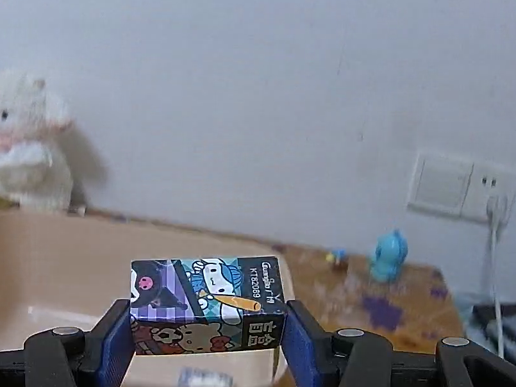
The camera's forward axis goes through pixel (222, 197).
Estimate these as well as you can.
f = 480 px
How many millimeters is the blue figurine from the camera along each axis? The axes are x forward, y right, z down; give signed x, y, z. (602, 237, 62)
